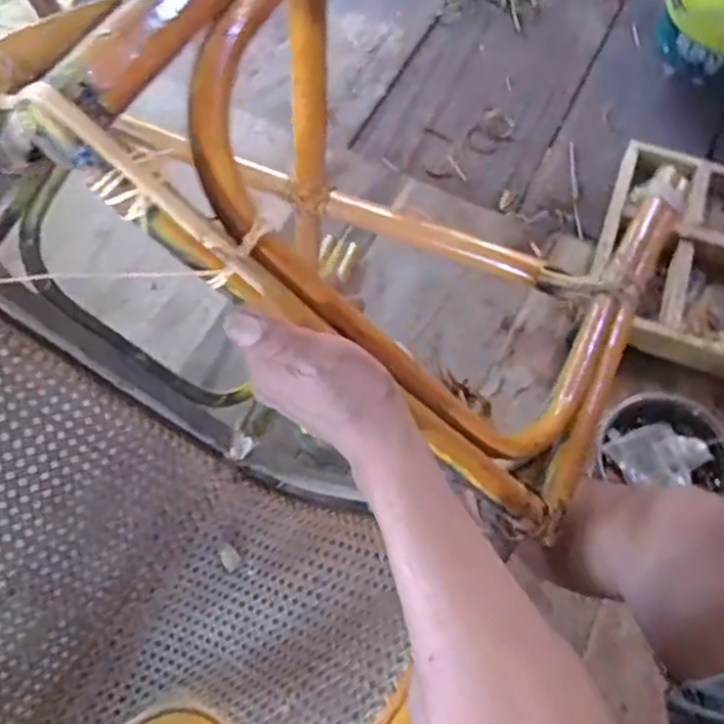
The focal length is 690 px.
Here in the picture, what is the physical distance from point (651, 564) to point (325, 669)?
303 millimetres

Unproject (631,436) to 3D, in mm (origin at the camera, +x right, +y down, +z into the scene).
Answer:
(351, 96, 876)

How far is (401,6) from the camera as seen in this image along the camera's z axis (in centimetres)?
129.3

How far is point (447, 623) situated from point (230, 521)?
0.531 meters

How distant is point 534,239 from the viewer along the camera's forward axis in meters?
1.089

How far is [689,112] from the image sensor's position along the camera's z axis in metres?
1.220

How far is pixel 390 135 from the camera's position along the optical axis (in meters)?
1.190

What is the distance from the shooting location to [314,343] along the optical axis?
355 mm

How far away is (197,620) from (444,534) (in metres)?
0.522

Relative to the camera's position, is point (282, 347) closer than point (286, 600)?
Yes

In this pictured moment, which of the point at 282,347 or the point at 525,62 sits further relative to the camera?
the point at 525,62

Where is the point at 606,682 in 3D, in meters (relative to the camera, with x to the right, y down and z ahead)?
(0.291, 0.378, 0.819)

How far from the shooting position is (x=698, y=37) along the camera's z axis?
113.2 cm

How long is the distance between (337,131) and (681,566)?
36.63 inches

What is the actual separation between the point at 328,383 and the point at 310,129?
0.315m

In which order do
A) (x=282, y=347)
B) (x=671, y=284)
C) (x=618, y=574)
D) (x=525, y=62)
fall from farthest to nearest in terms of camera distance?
(x=525, y=62), (x=671, y=284), (x=618, y=574), (x=282, y=347)

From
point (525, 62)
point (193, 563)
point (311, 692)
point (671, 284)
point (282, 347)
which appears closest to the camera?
point (282, 347)

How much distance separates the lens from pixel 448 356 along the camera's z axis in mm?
1001

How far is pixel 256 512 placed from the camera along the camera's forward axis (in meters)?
0.838

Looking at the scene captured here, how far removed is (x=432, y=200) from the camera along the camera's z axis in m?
1.109

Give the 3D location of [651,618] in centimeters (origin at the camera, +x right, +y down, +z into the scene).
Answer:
(23.6, 20.8, 55.5)

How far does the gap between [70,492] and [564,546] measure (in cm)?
51.0

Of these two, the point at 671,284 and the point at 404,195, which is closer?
the point at 671,284
